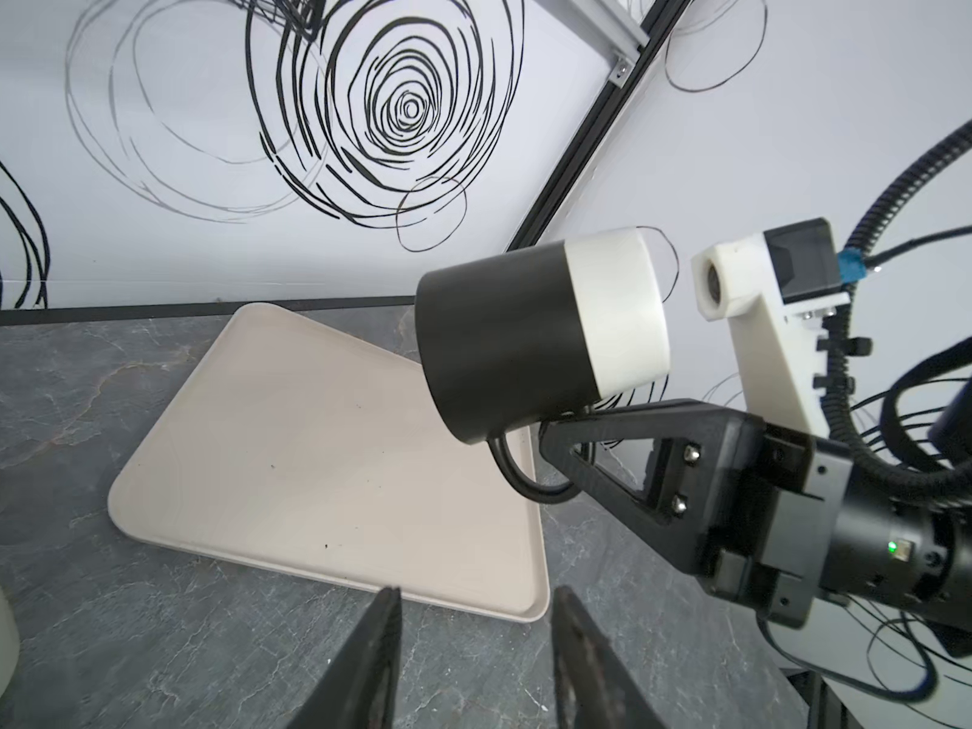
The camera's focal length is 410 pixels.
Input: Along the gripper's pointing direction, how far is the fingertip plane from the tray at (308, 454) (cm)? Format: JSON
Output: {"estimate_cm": 25.7}
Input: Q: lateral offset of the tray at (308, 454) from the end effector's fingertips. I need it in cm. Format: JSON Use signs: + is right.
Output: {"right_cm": -15.8}
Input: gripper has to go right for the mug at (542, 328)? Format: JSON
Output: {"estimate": true}
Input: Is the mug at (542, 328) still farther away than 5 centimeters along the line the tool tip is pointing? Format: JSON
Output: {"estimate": true}
